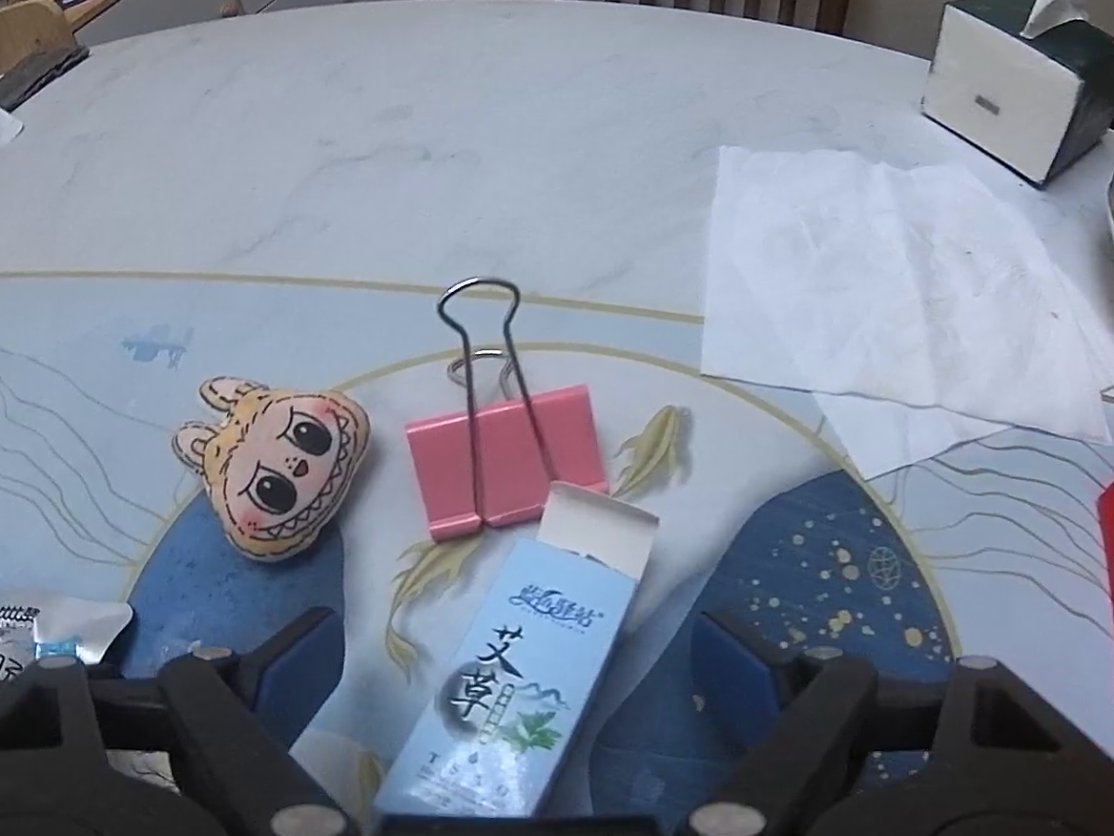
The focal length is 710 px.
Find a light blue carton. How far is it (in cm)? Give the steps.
Position in the image: (527, 680)
Endpoints: (464, 636), (590, 700)
Size in pixels = √((590 - 464)² + (700 - 636)²) = 141 px
Real size ≈ 3.0 cm
Distance = focal length · real size / size in pixels = 710 · 3.0 / 141 = 15.1 cm
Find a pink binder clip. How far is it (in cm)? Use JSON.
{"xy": [504, 461], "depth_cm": 19.5}
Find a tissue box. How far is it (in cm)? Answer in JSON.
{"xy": [1023, 79], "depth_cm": 25.7}
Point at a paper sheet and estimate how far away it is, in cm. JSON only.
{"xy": [899, 280], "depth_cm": 24.3}
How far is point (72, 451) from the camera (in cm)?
23.1
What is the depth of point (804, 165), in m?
0.289
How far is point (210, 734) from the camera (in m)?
0.070
